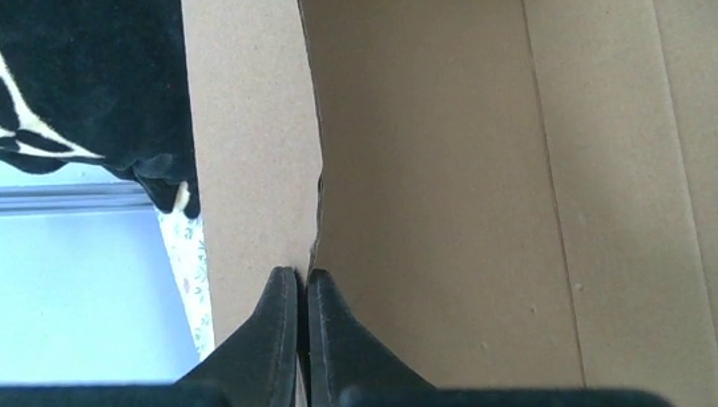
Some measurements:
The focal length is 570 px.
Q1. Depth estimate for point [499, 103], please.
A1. 0.272 m

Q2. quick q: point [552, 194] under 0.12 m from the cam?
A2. no

